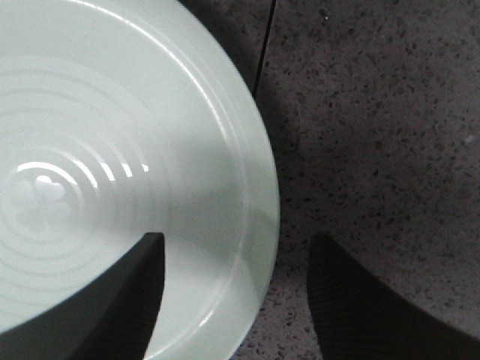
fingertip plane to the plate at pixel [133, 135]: 3.9 cm.
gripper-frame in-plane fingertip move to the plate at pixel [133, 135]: Left: 4.1 cm; up: 3.1 cm.
